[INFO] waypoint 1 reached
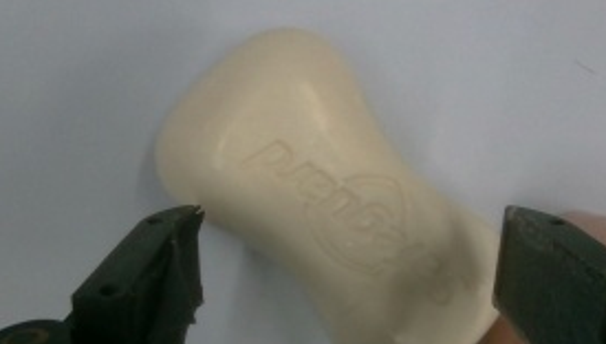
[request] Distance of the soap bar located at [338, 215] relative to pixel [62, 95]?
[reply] Around 7.7 cm.
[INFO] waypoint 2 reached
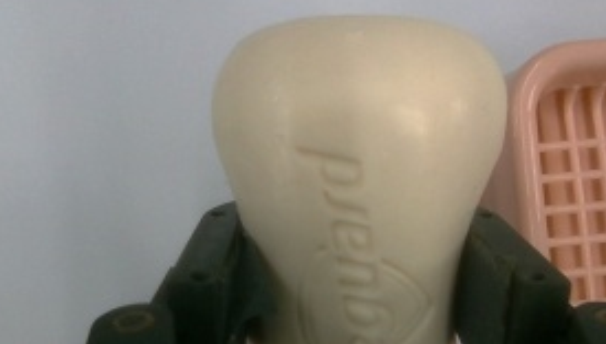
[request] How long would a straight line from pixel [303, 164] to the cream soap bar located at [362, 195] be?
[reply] Around 1.1 cm.
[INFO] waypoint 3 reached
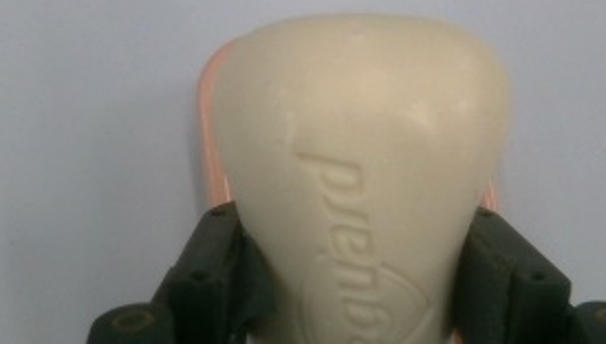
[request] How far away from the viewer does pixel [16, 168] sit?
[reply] Around 16.9 cm.
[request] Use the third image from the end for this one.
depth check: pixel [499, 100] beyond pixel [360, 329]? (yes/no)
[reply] Yes.
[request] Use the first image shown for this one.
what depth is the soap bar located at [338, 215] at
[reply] Around 11.8 cm.
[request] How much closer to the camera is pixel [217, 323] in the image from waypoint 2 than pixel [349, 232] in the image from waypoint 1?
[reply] 4.8 cm.
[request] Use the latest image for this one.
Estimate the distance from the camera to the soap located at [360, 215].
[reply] Around 7.8 cm.
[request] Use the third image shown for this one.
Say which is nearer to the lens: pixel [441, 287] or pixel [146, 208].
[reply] Pixel [441, 287].
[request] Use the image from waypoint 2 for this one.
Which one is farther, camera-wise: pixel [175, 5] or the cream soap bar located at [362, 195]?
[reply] Pixel [175, 5].
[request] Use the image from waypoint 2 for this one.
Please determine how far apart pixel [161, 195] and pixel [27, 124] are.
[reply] Around 5.4 cm.
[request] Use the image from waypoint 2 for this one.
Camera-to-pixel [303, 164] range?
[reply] Around 7.8 cm.
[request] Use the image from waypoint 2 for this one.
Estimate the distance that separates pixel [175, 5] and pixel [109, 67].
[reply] Around 3.2 cm.
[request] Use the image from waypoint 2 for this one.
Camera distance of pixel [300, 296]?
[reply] Around 8.2 cm.
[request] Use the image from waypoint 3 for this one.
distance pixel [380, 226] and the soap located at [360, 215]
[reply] Around 0.4 cm.
